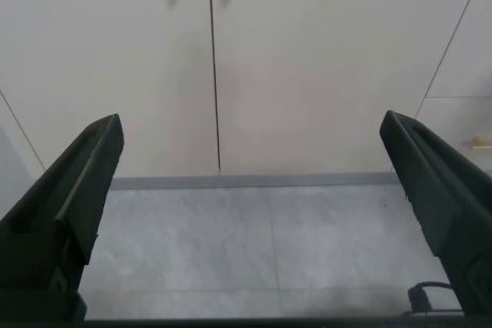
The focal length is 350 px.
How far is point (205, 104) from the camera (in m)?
0.702
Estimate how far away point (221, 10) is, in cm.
56.3
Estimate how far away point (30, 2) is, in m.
0.540
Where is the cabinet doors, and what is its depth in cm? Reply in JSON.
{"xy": [315, 51], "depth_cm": 62.4}
